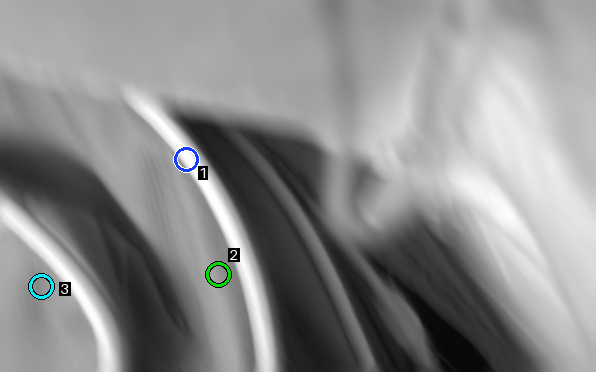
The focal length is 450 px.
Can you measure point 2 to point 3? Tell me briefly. Estimated: 0.043 m.
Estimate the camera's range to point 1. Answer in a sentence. The depth is 0.100 m.
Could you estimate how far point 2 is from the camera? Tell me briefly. About 0.099 m.
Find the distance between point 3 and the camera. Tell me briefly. Depth: 0.101 m.
